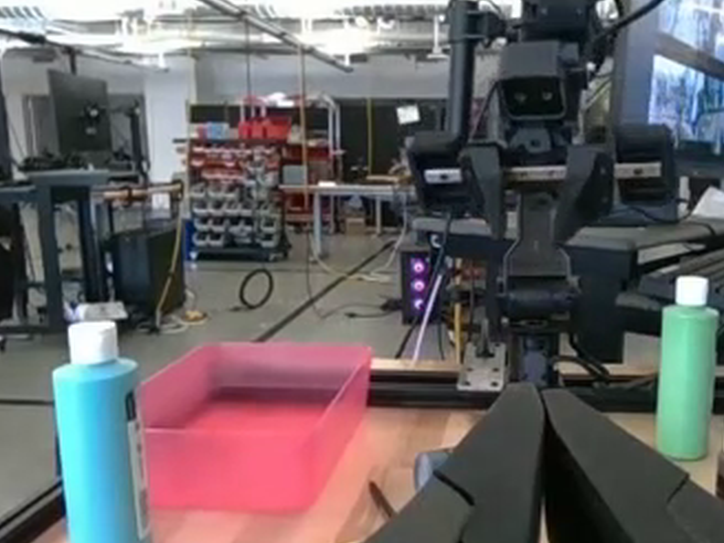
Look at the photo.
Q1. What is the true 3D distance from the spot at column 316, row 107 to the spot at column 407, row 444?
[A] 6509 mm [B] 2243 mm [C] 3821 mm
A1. [C]

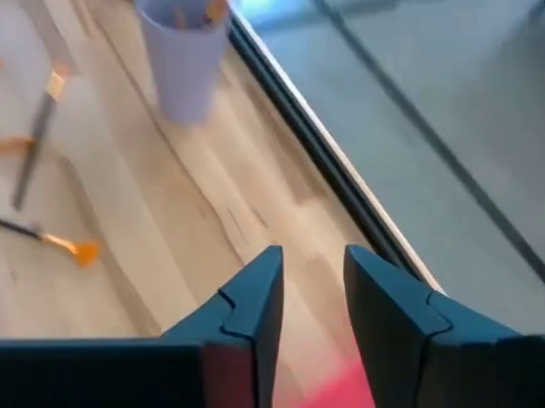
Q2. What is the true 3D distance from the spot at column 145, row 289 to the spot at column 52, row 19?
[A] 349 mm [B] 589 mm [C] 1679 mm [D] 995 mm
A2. [A]

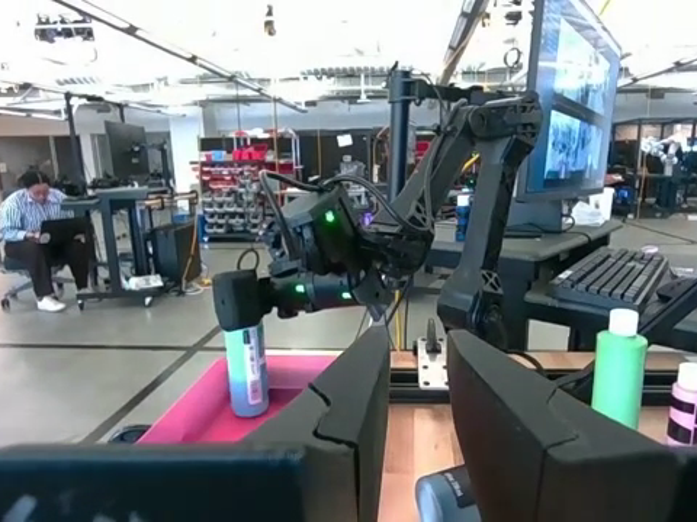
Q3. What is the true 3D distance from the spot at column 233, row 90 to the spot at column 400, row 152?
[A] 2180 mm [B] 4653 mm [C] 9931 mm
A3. [B]

